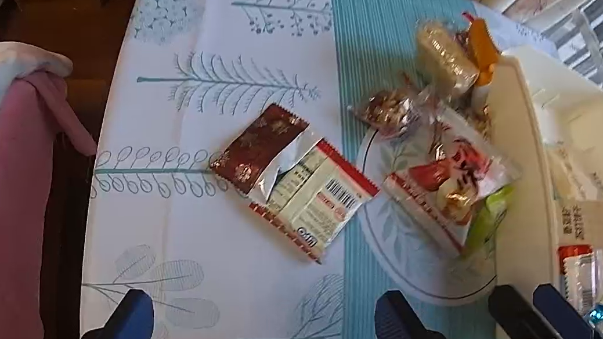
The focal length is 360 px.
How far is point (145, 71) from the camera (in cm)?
29.6
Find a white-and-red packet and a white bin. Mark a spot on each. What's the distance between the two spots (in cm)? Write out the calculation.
White-and-red packet: pixel (295, 181), depth ≈ 27.8 cm
White bin: pixel (518, 135), depth ≈ 27.3 cm
Offset in the image plane ≈ 22.4 cm
Depth offset = 27.8 - 27.3 = 0.5 cm
Total distance = sqrt(offset in the image plane^2 + depth offset^2) = sqrt(22.4^2 + 0.5^2) = 22.4 cm
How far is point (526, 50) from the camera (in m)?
0.28
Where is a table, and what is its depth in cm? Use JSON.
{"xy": [239, 31], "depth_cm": 32.0}
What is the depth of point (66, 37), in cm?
98.0
